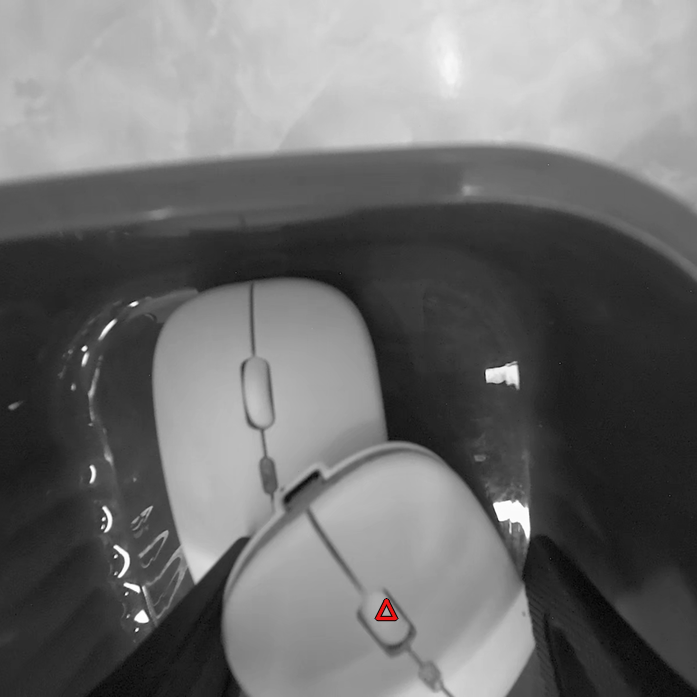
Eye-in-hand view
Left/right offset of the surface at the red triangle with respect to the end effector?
Left: 0.2 cm

